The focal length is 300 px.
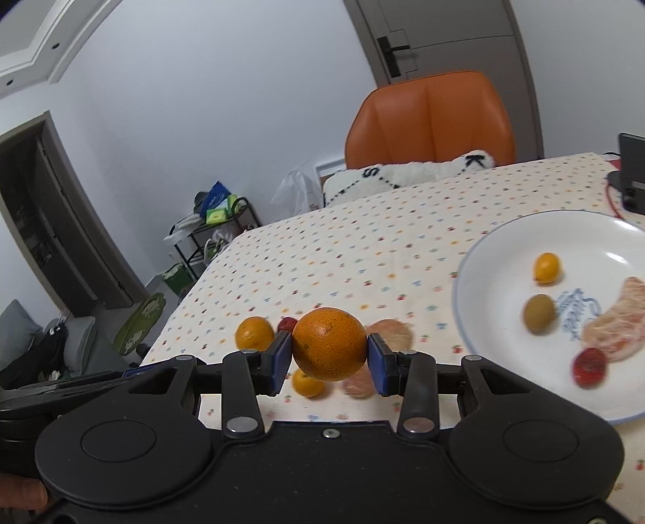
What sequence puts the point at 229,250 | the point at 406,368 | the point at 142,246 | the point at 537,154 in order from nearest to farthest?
the point at 406,368
the point at 229,250
the point at 537,154
the point at 142,246

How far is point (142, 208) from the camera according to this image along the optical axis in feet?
6.93

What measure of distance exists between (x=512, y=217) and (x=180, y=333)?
44.3 cm

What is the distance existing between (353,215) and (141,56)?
6.902 feet

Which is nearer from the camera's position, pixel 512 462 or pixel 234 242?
pixel 512 462

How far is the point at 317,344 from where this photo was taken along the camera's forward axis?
128mm

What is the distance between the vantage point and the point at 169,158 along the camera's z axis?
1821 mm

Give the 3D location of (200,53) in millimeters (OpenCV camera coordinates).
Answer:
(-800, -1301, 1361)

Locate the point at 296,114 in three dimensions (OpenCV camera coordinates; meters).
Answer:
(-0.200, -0.868, 1.560)

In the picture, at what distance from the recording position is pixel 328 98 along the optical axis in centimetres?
148.2

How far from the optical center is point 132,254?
234.3 cm

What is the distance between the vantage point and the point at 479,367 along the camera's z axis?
8.2 cm

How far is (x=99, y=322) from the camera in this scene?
2.48 m

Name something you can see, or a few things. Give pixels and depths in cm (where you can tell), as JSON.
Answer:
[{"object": "strawberry", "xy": [589, 366]}, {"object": "green fruit", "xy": [539, 313], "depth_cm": 17.0}, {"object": "kumquat", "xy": [547, 267], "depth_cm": 19.8}, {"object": "small orange fruit", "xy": [308, 383]}, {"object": "plate", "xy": [503, 250], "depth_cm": 23.0}, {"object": "small red fruit", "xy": [286, 323]}]

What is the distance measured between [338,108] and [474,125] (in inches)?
43.19

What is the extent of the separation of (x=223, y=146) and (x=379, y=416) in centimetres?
191.3

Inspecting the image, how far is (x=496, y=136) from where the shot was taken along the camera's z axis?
54.2 centimetres

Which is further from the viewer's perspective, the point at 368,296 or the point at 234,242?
the point at 234,242
